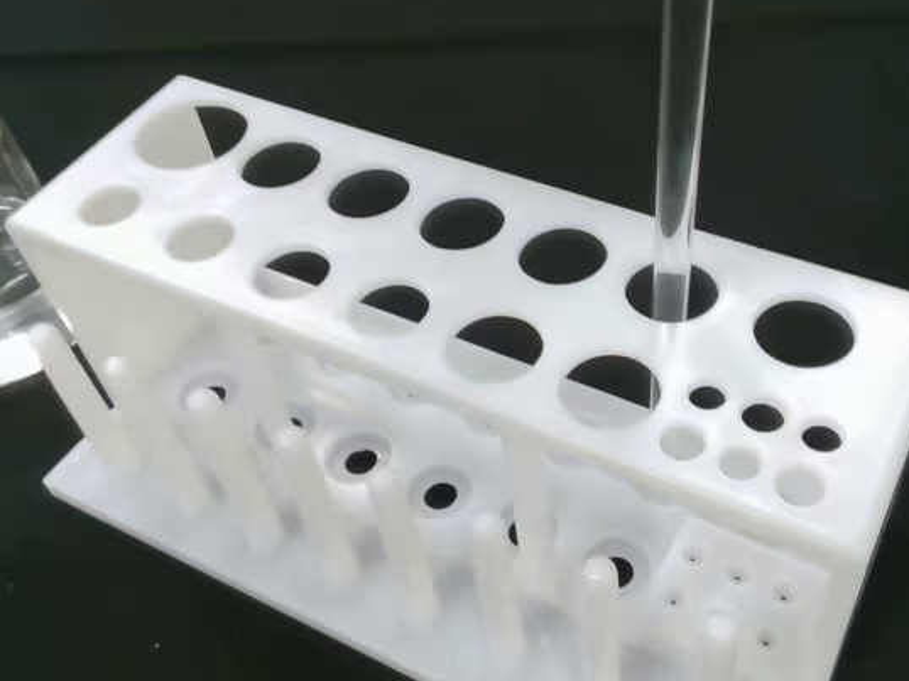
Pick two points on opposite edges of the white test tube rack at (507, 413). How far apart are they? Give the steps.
Physical span ≈ 13.2 cm
Edge pixels: (369, 654), (511, 176)
Span in pixels = √((511 - 369)² + (654 - 176)²) = 499 px
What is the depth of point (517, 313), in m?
0.237
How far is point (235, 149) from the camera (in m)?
0.283
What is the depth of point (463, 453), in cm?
31.5
